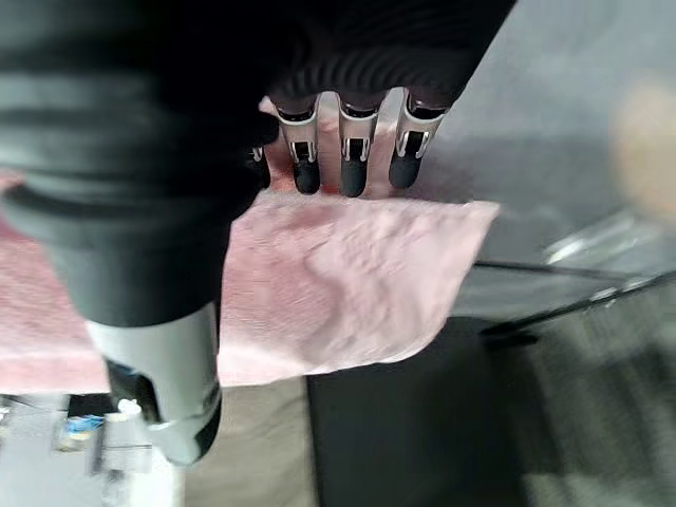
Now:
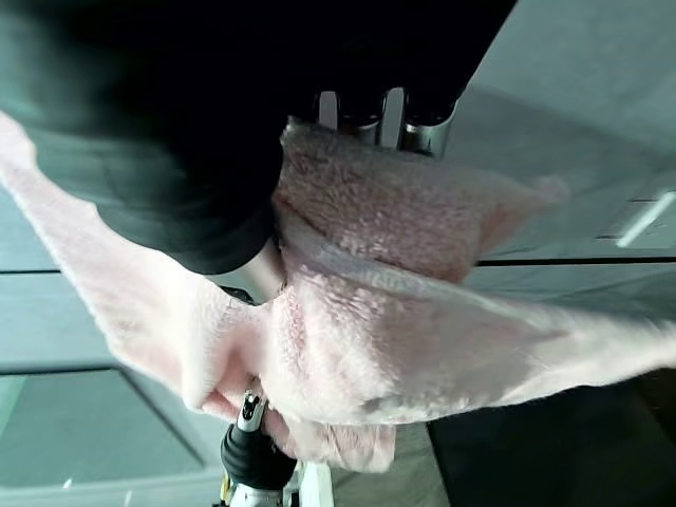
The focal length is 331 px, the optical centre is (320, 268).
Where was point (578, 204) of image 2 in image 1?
[552, 221]
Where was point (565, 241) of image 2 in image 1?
[512, 252]
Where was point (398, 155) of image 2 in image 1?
moved
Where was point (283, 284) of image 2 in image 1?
moved
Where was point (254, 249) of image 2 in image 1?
on the gripper
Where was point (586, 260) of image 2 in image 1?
[517, 271]
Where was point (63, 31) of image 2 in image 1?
on the gripper
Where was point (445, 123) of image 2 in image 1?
on the gripper
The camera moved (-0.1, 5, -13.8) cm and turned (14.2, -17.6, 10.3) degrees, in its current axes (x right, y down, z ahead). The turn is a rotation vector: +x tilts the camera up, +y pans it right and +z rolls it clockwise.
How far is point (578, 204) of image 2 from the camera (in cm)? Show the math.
Same point in image 1: (552, 221)
Lens distortion: small
Without the rotation = (552, 221) rotated by (-14.2, 17.6, -10.3) degrees = (733, 237)
Shift in x = 733 - 578 = 155 px
Pixels from centre = 733 - 320 = 413 px
Depth = (focal length * move right - pixels from centre * move ahead) / shift = (331 * (-0.1) - 413 * (-13.8)) / 155 = (-33.1 - (-5699.4)) / 155 = 5666.3 / 155 = 36.6 cm
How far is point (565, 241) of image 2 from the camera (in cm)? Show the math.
Same point in image 1: (512, 252)
Lens distortion: small
Without the rotation = (512, 252) rotated by (-14.2, 17.6, -10.3) degrees = (685, 287)
Shift in x = 685 - 565 = 120 px
Pixels from centre = 685 - 320 = 365 px
Depth = (focal length * move right - pixels from centre * move ahead) / shift = (331 * (-0.1) - 365 * (-13.8)) / 120 = (-33.1 - (-5037)) / 120 = 5003.9 / 120 = 41.7 cm
